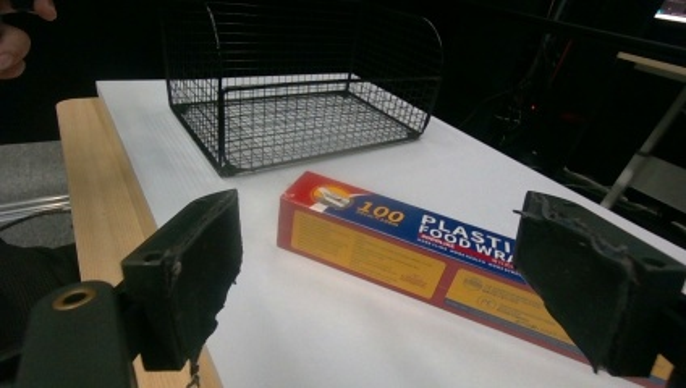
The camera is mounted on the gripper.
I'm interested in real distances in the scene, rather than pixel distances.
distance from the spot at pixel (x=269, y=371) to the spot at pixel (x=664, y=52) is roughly 1.371 m
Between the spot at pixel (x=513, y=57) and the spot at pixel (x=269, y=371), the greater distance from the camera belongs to the spot at pixel (x=513, y=57).
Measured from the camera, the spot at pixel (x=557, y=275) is 0.077 m away.
